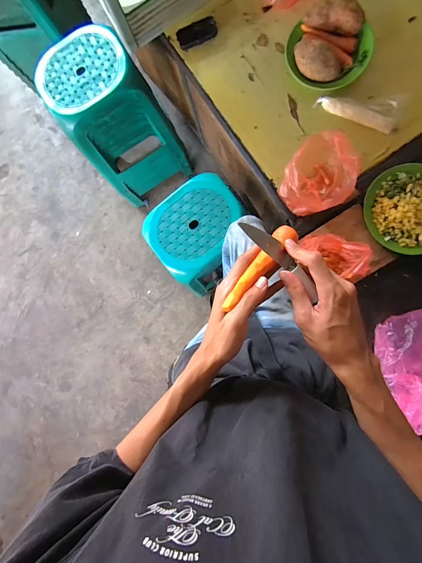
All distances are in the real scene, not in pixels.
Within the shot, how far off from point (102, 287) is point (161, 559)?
5.031 feet

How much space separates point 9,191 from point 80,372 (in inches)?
47.27

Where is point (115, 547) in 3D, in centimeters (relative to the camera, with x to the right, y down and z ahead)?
(-7.2, 20.0, 20.3)

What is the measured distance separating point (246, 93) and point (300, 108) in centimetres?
15.3

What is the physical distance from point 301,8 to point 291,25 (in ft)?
0.183

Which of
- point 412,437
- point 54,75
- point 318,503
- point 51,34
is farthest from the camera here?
point 51,34

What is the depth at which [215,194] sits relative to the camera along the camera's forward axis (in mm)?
852

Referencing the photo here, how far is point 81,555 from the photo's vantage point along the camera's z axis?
20.1cm

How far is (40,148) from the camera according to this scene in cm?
164.2

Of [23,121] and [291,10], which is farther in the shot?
[23,121]

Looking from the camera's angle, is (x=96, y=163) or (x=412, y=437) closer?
(x=412, y=437)

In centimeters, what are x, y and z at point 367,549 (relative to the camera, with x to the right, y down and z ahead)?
(11.8, 20.2, 20.4)

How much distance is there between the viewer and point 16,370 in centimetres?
164.9

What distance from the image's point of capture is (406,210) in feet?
2.037

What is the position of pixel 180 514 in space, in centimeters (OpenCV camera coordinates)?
(-2.5, 19.0, 22.1)

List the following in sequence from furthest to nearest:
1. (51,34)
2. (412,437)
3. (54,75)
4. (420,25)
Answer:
(51,34), (54,75), (420,25), (412,437)

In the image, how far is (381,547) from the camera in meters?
0.207

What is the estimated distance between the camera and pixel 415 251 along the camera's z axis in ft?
2.144

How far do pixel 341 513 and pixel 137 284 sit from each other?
1430 mm

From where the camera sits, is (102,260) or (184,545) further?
(102,260)

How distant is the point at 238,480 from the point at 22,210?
1941mm

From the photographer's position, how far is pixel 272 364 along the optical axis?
0.451 meters

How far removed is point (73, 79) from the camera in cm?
86.5
